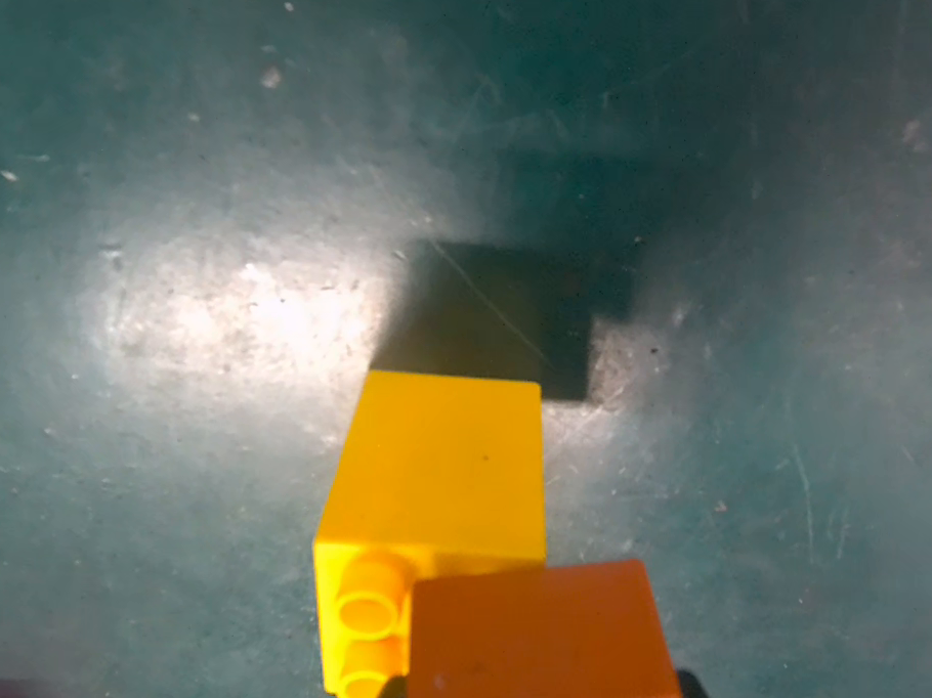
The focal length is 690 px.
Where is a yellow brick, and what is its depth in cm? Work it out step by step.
Position in the image: (435, 497)
Opposite edges: (314, 541), (545, 541)
Apparent size = 545 - 314 = 231 px
True size ≈ 3.2 cm
Distance from the camera = focal length × true size / apparent size = 690 × 3.2 / 231 = 9.6 cm
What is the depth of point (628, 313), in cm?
12.1
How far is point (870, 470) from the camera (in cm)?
13.9
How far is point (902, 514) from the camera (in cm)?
14.5
